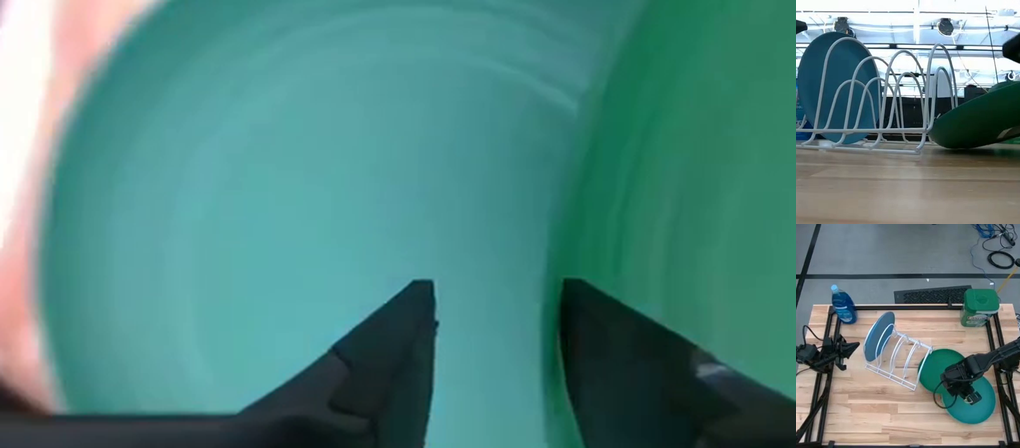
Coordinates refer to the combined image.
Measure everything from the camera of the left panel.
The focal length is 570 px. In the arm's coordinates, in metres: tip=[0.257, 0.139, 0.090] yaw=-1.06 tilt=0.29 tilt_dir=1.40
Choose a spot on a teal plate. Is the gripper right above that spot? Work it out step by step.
Teal plate: at (286, 234)
Going straight down, the gripper lands at: (532, 214)
Offset right in the image ≈ -0.086 m
Offset up in the image ≈ -0.009 m
Image right, in the arm's axes = (cos(yaw), sin(yaw)) = (cos(-1.06), sin(-1.06)) = (0.489, -0.872)
Image up, in the arm's axes = (-sin(yaw), cos(yaw)) = (0.872, 0.489)
Move = offset right * image right + offset up * image up = -0.086 * (0.489, -0.872) + (-0.009) * (0.872, 0.489) = (-0.050, 0.071) m
New position = tip + move = (0.257, 0.139) + (-0.050, 0.071) = (0.207, 0.210) m
Length of the move = sqrt((-0.050)^2 + 0.071^2) = 0.087 m
Lined up (within 0.02 m)? 0.087 >= 0.02, so no
